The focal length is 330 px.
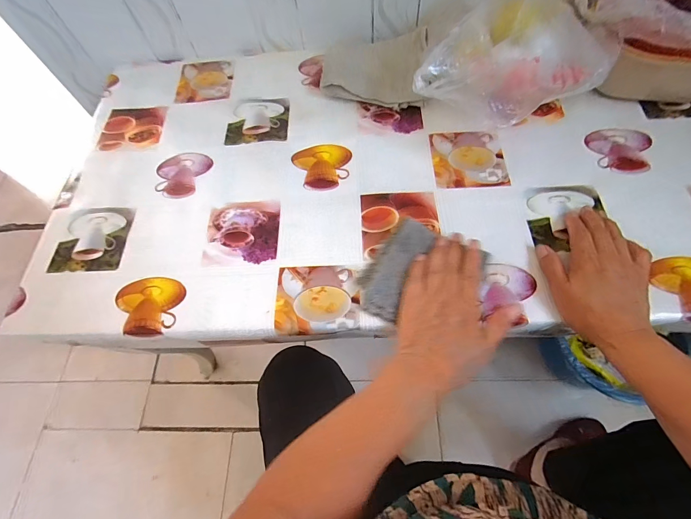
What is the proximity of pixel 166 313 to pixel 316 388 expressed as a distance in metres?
0.252

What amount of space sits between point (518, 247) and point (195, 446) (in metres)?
0.839

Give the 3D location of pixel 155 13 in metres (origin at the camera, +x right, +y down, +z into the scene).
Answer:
(-0.315, -0.409, 0.550)

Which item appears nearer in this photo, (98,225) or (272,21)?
(98,225)

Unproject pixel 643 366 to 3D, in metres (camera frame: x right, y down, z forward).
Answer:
(0.271, 0.097, 0.301)

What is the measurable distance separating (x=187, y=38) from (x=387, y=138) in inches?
16.18

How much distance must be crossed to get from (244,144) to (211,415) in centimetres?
67.5

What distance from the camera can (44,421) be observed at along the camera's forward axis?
2.775 feet

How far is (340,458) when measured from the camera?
0.277 metres

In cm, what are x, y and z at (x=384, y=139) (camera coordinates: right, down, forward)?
(5.9, -17.8, 49.2)

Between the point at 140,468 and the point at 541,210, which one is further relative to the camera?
the point at 140,468

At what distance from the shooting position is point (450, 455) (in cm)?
77.6

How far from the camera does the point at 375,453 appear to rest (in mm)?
289

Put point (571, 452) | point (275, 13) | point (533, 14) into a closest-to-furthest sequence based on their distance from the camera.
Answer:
point (533, 14)
point (275, 13)
point (571, 452)

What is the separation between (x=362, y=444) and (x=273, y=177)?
0.356 meters

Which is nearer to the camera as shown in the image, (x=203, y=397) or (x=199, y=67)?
(x=199, y=67)

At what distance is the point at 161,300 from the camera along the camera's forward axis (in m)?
0.406

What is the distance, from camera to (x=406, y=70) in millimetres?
506

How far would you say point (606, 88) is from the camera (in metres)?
0.527

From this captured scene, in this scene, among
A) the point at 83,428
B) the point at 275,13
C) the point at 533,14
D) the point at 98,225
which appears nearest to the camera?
the point at 533,14

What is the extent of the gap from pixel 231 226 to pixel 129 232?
141 mm

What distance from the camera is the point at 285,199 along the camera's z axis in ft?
1.502

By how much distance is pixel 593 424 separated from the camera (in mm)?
749
